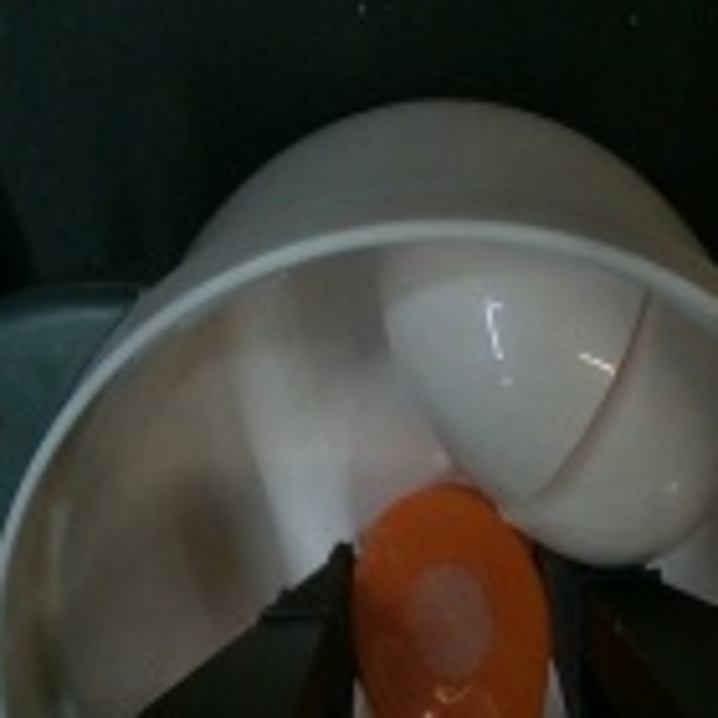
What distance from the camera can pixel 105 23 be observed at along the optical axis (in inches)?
5.06

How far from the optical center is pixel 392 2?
122 millimetres

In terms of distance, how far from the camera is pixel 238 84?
0.425 ft

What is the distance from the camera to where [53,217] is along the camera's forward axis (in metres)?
0.14

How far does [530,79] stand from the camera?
123mm

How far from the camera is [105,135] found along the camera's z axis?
0.14 m

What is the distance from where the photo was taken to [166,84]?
13.1cm

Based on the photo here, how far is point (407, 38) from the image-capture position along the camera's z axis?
12.4 centimetres

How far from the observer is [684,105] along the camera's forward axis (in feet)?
0.40
